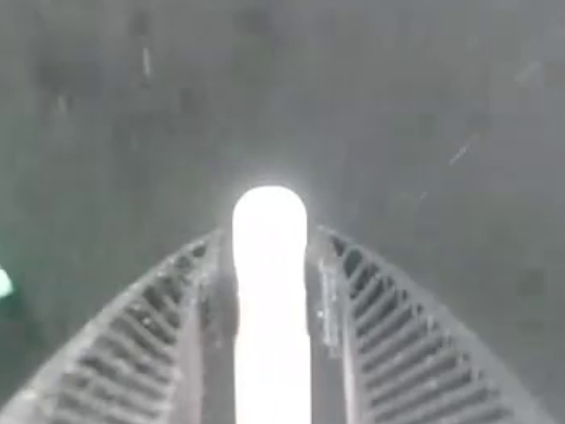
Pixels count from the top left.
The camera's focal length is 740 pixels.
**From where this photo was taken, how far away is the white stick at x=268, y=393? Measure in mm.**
141 millimetres

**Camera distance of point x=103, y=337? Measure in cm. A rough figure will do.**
11 centimetres

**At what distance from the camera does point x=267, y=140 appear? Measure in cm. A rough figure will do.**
21 centimetres

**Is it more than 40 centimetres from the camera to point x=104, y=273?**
nope

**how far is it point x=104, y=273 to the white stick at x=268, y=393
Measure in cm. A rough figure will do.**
8 centimetres

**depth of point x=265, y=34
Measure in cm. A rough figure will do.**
22 centimetres

